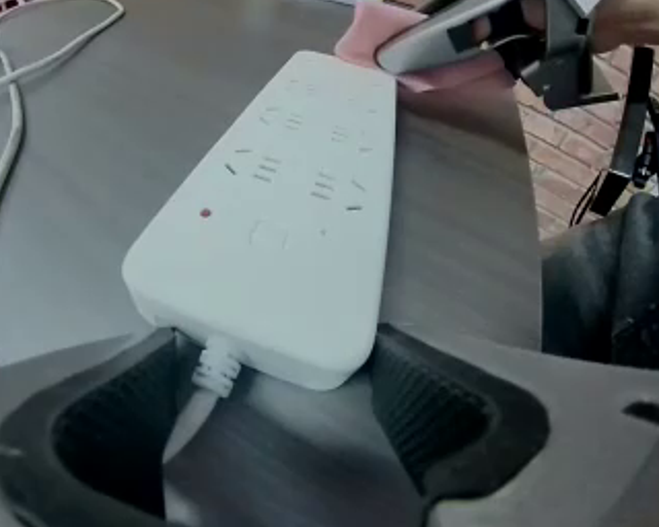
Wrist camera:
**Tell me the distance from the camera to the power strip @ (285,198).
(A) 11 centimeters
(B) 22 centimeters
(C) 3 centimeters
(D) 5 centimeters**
A

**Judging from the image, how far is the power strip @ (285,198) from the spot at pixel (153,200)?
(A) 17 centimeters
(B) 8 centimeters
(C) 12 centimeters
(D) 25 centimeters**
B

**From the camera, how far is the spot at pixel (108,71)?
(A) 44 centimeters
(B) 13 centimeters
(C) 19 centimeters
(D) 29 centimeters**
C

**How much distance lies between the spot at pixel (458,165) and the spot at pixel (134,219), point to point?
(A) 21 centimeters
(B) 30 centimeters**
A

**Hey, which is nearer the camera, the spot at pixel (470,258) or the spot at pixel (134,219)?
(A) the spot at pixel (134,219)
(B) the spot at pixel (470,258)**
A

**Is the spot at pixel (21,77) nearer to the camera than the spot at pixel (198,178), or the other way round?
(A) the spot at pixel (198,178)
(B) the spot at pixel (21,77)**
A

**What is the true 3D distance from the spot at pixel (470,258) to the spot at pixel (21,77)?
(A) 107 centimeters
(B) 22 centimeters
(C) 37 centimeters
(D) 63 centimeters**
C

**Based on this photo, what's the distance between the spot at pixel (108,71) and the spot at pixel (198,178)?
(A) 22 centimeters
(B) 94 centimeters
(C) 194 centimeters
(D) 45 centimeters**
A

